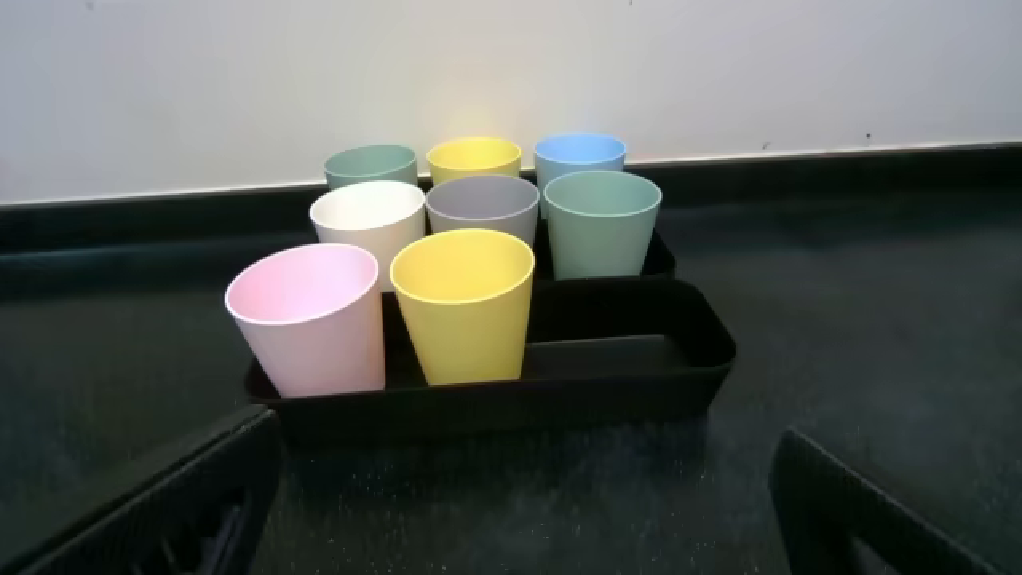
Q: From this vantage point, how far off is the yellow cup at (463,270) (inches)? Round it. Write numbers in words.
A: Twelve inches
Q: Is the width of the yellow cup at (463,270) above 2 inches?
A: Yes
Q: Can you tell how far the pink-white cup at (304,296) is from the camera (inches)? Round it. Write numbers in words.
A: Eleven inches
Q: For the pink-white cup at (304,296), is its width over 6 inches?
A: No
